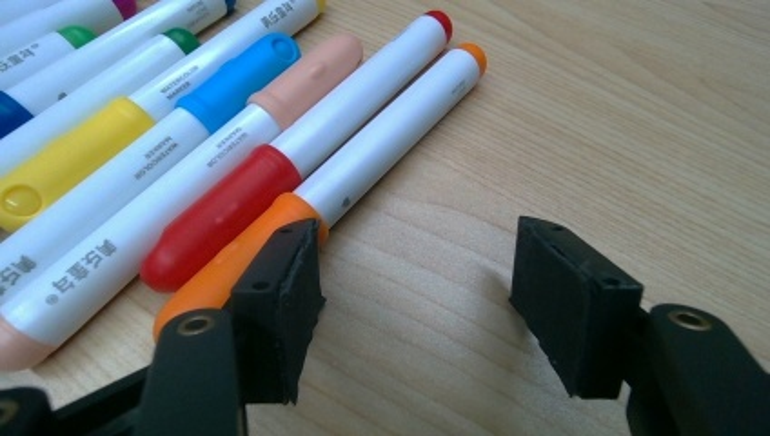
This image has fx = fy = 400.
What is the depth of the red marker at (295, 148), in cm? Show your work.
Actual size ≈ 1.3 cm
Opposite edges: (283, 134), (313, 169)
Size in the image = √((313 - 283)² + (169 - 134)²) = 46 px
Depth = focal length · actual size / size in the image = 400 · 1.3 / 46 = 11.3 cm
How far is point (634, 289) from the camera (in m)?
0.062
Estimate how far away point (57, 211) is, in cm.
10.2
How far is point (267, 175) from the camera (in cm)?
11.0
